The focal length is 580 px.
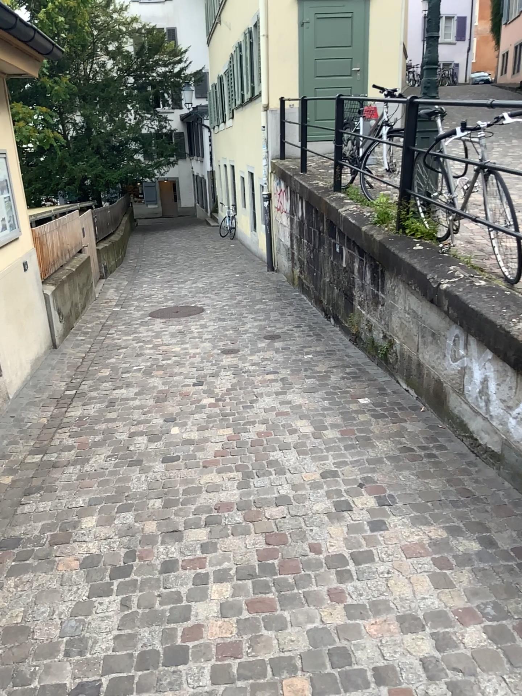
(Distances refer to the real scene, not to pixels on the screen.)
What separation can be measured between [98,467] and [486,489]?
2132 millimetres

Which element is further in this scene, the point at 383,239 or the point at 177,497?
the point at 383,239

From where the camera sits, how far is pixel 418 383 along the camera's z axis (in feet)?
13.3

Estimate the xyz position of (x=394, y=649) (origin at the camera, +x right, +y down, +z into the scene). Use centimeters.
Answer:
(45, 105, 196)

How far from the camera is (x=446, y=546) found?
248cm

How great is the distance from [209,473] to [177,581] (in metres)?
0.92

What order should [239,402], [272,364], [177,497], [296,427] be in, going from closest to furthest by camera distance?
1. [177,497]
2. [296,427]
3. [239,402]
4. [272,364]

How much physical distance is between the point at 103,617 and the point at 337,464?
59.5 inches

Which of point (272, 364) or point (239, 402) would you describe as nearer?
point (239, 402)

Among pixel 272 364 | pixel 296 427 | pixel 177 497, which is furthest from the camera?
pixel 272 364

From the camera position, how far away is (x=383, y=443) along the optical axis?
11.4 ft

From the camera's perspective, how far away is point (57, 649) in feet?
6.72

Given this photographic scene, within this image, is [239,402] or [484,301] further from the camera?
[239,402]

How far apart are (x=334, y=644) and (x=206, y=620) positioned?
0.48 metres

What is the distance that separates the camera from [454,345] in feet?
11.2

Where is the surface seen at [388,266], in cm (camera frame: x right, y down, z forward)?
(93, -54, 419)

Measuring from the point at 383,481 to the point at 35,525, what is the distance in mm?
1763

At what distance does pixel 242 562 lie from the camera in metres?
2.46

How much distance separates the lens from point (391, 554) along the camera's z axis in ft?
8.03

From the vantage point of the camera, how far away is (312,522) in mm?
2723

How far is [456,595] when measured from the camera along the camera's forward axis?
2.19m

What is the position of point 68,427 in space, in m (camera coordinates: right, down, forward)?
(-1.32, 0.60, 3.99)

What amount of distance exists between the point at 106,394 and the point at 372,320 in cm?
225
